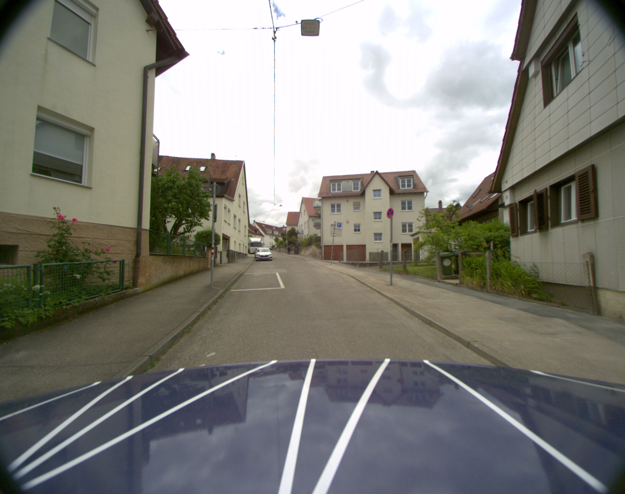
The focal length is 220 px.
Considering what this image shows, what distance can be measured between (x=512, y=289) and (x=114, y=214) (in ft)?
34.8

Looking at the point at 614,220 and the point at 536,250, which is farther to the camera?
the point at 536,250

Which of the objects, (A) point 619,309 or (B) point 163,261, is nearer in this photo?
(A) point 619,309

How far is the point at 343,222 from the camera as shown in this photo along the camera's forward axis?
91.7ft

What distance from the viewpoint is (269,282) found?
10.1m

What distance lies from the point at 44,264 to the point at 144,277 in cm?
192

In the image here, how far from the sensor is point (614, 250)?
151 inches

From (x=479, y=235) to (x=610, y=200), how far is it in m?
6.66

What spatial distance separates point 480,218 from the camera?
23.5 metres

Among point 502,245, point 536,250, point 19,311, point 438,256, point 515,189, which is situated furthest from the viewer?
point 502,245

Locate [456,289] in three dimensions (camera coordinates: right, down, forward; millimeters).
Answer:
(5080, 1416, 7798)

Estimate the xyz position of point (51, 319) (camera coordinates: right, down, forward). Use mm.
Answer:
(-4398, 1175, 3682)

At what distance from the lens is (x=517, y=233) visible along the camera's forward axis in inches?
269

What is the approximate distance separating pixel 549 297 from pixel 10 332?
34.5 ft

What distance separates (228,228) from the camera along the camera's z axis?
2036 centimetres

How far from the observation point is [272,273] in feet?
44.1

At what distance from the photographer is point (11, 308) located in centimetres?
317

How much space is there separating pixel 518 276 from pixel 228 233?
20.0m

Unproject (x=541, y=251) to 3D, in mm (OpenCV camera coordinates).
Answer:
(6016, 56, 5785)

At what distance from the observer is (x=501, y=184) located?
289 inches

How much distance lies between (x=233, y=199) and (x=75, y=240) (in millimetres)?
18327

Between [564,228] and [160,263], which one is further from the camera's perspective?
[160,263]

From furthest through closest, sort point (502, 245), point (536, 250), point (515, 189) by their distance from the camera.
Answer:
point (502, 245)
point (515, 189)
point (536, 250)
